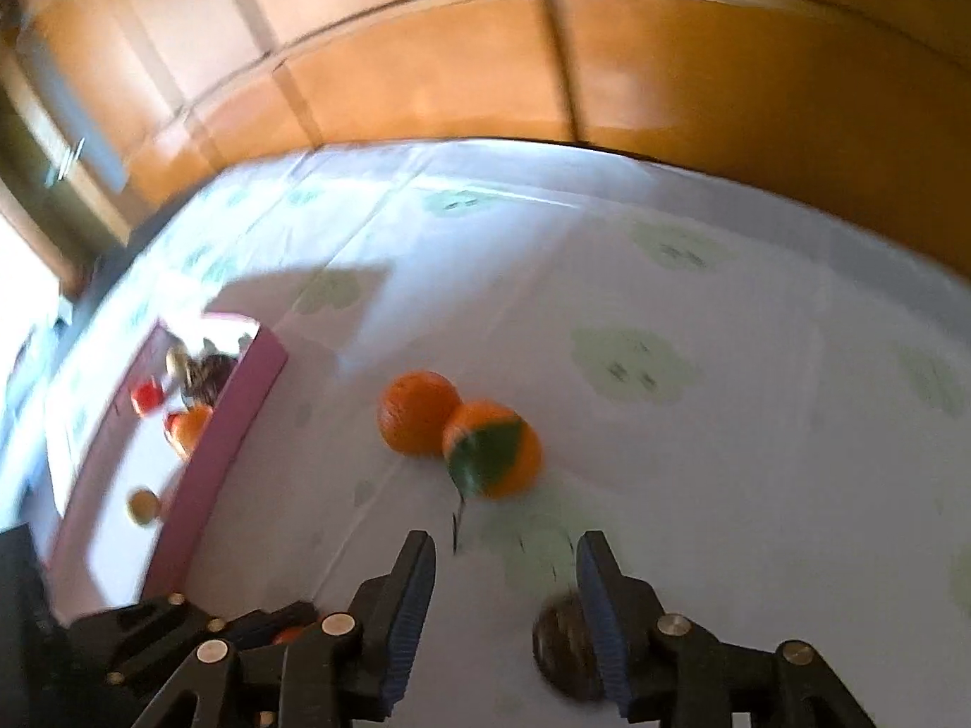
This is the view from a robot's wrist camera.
What width must the gripper clear to close on the green-leafed orange at 492,451?
Options: 0.038 metres | 0.022 metres | 0.013 metres
Answer:
0.038 metres
What's the camera depth reading for the green-leafed orange at 492,451?
Options: 0.157 metres | 0.035 metres | 0.074 metres | 0.017 metres
Answer:
0.157 metres
How far is the dark round fruit at 563,642 from the green-leafed orange at 492,451?
Options: 0.141 metres | 0.073 metres
Answer:
0.073 metres
